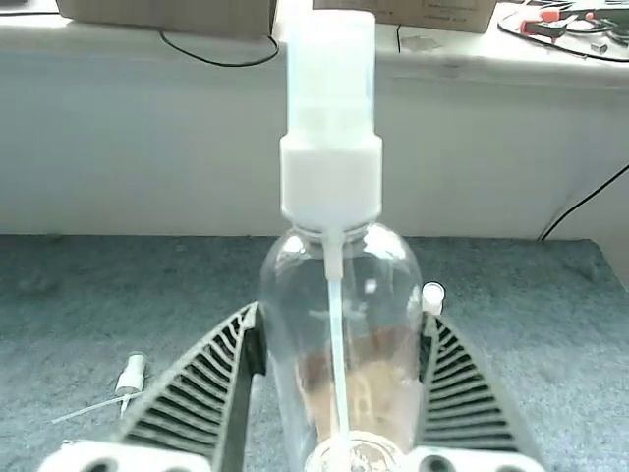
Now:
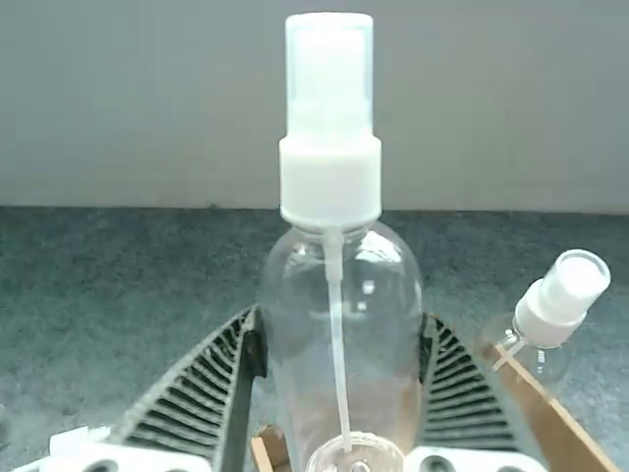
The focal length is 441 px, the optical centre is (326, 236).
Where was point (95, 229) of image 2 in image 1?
[174, 251]
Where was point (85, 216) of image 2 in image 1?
[166, 242]
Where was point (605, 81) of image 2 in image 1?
[502, 159]
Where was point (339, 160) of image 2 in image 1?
moved
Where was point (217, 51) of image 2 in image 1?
[256, 146]
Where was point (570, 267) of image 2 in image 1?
[427, 289]
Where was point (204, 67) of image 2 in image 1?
[247, 154]
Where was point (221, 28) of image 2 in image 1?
[259, 134]
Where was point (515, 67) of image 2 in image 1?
[442, 152]
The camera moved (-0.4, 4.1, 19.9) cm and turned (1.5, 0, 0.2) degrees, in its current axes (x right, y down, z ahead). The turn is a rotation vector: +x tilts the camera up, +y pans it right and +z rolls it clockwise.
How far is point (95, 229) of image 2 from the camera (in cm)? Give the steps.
Match in image 1: (174, 251)
Lens distortion: small
Corrected for the turn = (174, 251) rotated by (-1.5, 0, -0.2) degrees = (174, 263)
Disparity in x = 174 - 95 = 79 px
Pixels from centre = 174 - 326 = -152 px
Depth = (focal length · move right - pixels from centre · move ahead) / disparity = (441 · (-0.4) - (-152) · 19.9) / 79 = (-176.4 - (-3024.8)) / 79 = 2848.4 / 79 = 36.1 cm
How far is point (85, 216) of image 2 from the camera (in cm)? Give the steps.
Match in image 1: (166, 242)
Lens distortion: small
Corrected for the turn = (166, 242) rotated by (-1.5, 0, -0.2) degrees = (166, 254)
Disparity in x = 166 - 85 = 81 px
Pixels from centre = 166 - 326 = -160 px
Depth = (focal length · move right - pixels from centre · move ahead) / disparity = (441 · (-0.4) - (-160) · 19.9) / 81 = (-176.4 - (-3184)) / 81 = 3007.6 / 81 = 37.1 cm
